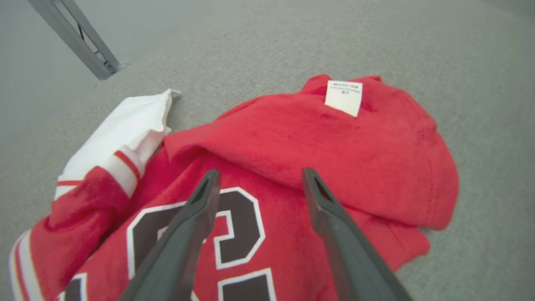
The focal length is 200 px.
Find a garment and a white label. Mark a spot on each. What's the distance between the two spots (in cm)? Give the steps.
Garment: at (378, 154), depth: about 13.0 cm
White label: at (344, 91), depth: about 14.7 cm
Difference in the image plane: about 4.8 cm
Depth difference = 14.7 - 13.0 = 1.7 cm
Total distance = sqrt(difference in the image plane^2 + depth difference^2) = sqrt(4.8^2 + 1.7^2) = 5.1 cm
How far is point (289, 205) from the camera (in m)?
0.125
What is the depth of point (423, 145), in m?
0.134
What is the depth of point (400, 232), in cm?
11.7
